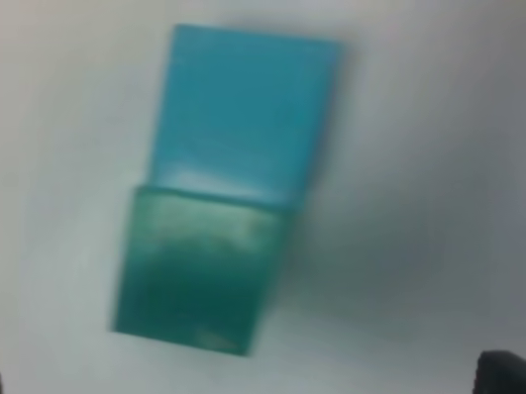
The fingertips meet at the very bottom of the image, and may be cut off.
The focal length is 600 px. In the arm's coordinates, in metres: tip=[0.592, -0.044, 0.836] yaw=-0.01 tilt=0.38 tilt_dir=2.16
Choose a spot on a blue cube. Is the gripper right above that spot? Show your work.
Blue cube: at (245, 105)
Spot straight below the gripper: (247, 341)
Offset right in the image ≈ -0.001 m
Offset up in the image ≈ 0.060 m
Image right, in the arm's axes = (cos(yaw), sin(yaw)) = (cos(-0.01), sin(-0.01)) = (1.000, -0.010)
Image up, in the arm's axes = (-sin(yaw), cos(yaw)) = (0.010, 1.000)
Move = offset right × image right + offset up × image up = -0.001 × (1.000, -0.010) + 0.060 × (0.010, 1.000) = (0.000, 0.060) m
Goal = tip + move = (0.592, -0.044) + (0.000, 0.060) = (0.592, 0.016) m
Distance to move = √(0.000² + 0.060²) = 0.060 m
Lined up (within 0.02 m)? 0.060 ≥ 0.02, so no
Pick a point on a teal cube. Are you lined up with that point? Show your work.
Teal cube: at (194, 272)
Spot straight below the gripper: (247, 341)
Offset right in the image ≈ -0.013 m
Offset up in the image ≈ 0.018 m
Image right, in the arm's axes = (cos(yaw), sin(yaw)) = (cos(-0.01), sin(-0.01)) = (1.000, -0.010)
Image up, in the arm's axes = (-sin(yaw), cos(yaw)) = (0.010, 1.000)
Move = offset right × image right + offset up × image up = -0.013 × (1.000, -0.010) + 0.018 × (0.010, 1.000) = (-0.013, 0.018) m
Goal = tip + move = (0.592, -0.044) + (-0.013, 0.018) = (0.579, -0.026) m
Distance to move = √((-0.013)² + 0.018²) = 0.022 m
Lined up (within 0.02 m)? 0.022 ≥ 0.02, so no
